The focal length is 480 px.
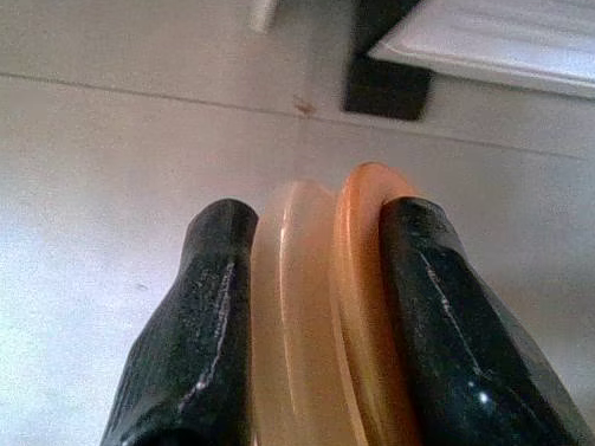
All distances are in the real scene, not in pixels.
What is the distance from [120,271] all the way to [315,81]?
14.80 inches

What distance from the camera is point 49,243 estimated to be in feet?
2.070

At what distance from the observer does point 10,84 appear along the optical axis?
2.034 feet

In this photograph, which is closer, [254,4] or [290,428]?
[290,428]

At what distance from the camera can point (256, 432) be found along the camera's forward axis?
69 millimetres

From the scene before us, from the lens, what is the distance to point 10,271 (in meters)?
0.625

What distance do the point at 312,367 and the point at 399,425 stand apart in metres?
0.014

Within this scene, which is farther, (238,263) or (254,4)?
(254,4)

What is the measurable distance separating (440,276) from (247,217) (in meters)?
0.039

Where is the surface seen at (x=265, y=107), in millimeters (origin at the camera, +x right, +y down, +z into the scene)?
(-45, -162, 665)

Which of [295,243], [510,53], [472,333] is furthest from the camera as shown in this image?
[510,53]

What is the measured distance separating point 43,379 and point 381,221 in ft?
2.248

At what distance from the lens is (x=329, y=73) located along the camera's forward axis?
2.201 ft

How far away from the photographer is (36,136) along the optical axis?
24.63 inches

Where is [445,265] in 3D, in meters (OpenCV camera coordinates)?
(0.022, 0.006, 0.073)

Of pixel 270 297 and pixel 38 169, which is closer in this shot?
pixel 270 297

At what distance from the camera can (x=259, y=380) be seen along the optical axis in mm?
73

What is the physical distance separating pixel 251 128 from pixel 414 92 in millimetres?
237

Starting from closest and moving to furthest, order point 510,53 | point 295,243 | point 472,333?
point 472,333, point 295,243, point 510,53

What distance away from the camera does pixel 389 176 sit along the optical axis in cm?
10.7

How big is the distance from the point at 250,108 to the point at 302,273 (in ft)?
1.995

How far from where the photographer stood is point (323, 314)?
7.8cm

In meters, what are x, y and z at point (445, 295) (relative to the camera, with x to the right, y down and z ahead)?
(0.021, 0.010, 0.068)
